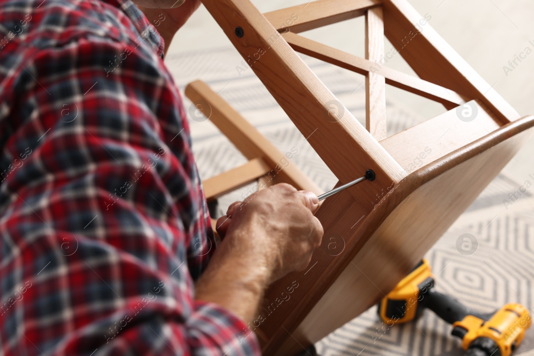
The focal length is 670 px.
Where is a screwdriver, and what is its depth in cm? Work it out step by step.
Pixel: (348, 185)
Edge pixels: (319, 198), (373, 173)
Span in pixels = √((373 − 319)² + (198 − 173)²) = 60 px
Actual span ≈ 6.7 cm
Distance = focal length × actual span / span in pixels = 670 × 6.7 / 60 = 74.8 cm
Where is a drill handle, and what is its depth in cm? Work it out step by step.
Pixel: (448, 307)
Edge pixels: (423, 297), (487, 320)
Span in pixels = √((487 − 423)² + (320 − 297)²) = 68 px
Actual span ≈ 12.0 cm
Distance = focal length × actual span / span in pixels = 670 × 12.0 / 68 = 118.2 cm
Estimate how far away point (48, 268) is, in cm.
53.1
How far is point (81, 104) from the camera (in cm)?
55.6
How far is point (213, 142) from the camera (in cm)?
162.4
